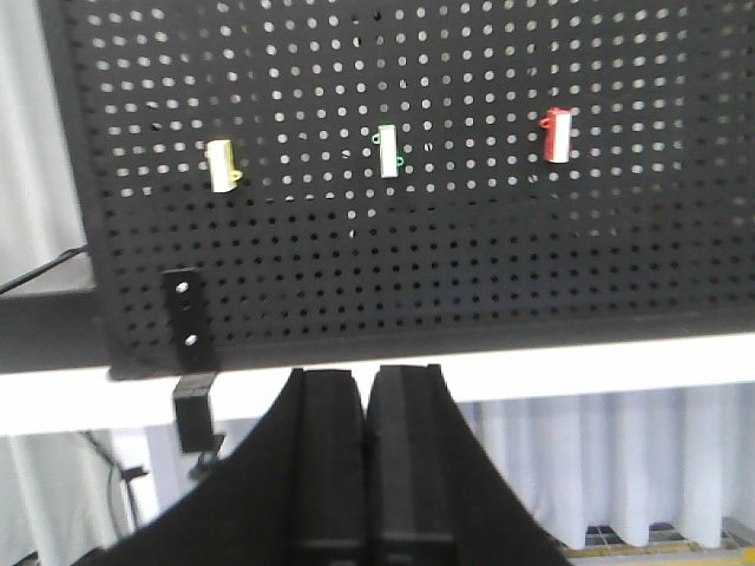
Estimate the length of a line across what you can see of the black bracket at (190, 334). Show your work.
Actual span ≈ 15.1 cm
Endpoints: (185, 269), (201, 452)
Apparent span = √((201 − 185)² + (452 − 269)²) = 184 px
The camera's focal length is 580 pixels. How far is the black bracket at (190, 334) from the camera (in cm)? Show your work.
Depth = focal length × actual span / apparent span = 580 × 15.1 / 184 = 47.6 cm
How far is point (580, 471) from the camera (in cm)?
133.3
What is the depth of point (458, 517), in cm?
7.3
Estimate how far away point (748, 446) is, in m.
1.352
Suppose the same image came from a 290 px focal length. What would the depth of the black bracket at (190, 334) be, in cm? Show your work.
Depth = focal length × actual span / apparent span = 290 × 15.1 / 184 = 23.8 cm
